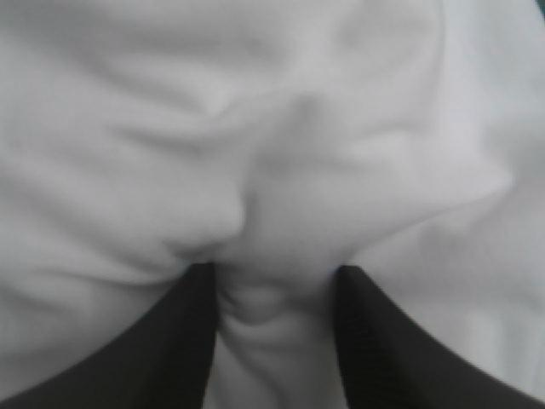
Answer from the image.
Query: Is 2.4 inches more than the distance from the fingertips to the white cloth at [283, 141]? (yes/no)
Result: yes
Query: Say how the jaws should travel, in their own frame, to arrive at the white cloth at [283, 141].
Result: 0.1 inches to the right; 1.7 inches up; 0.4 inches forward
